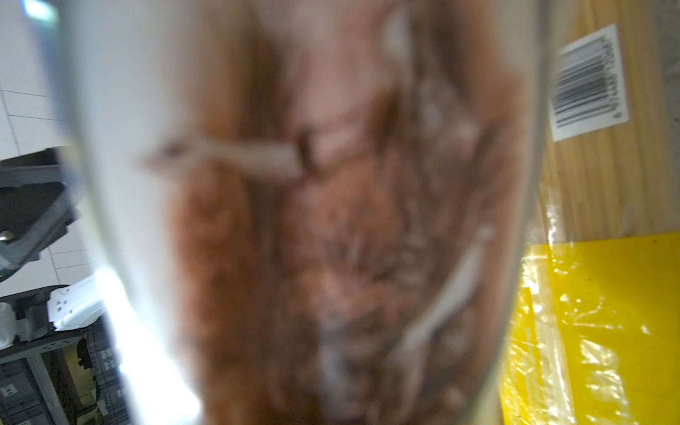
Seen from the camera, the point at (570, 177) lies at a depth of 134 millimeters.
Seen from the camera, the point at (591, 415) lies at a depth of 123 millimeters.
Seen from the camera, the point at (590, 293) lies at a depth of 123 millimeters.
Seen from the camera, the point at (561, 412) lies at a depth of 131 millimeters.
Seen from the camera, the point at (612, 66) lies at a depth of 129 millimeters.
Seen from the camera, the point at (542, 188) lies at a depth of 140 millimeters.
